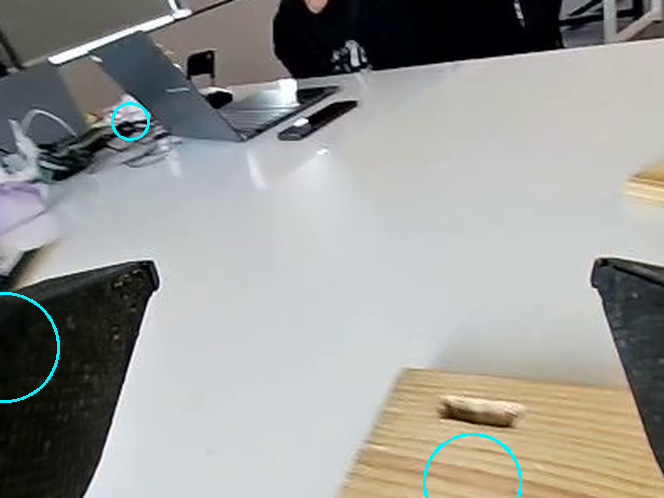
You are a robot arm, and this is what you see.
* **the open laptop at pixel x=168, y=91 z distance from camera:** 897 millimetres
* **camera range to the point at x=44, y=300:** 70 millimetres
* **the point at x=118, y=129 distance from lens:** 1265 millimetres
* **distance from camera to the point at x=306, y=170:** 660 millimetres
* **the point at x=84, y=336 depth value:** 77 millimetres
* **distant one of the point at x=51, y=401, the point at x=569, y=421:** the point at x=569, y=421
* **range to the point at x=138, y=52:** 846 millimetres
